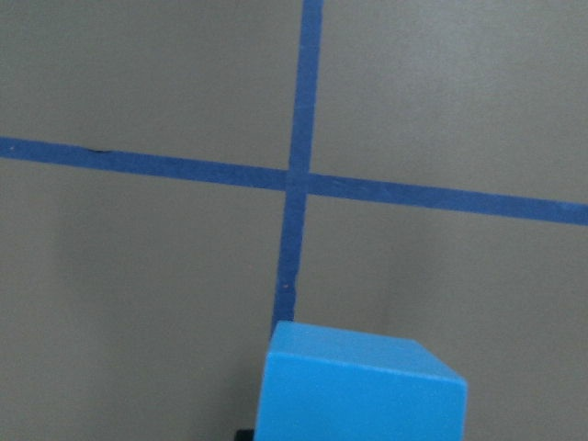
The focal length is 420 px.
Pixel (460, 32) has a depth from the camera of 202 millimeters.
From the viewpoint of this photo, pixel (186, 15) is 205 millimeters away.
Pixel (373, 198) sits 199 millimeters from the camera.
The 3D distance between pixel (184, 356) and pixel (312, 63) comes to 150 millimeters.
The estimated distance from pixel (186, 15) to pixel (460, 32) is 132 millimeters.
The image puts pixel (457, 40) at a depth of 202 millimeters.
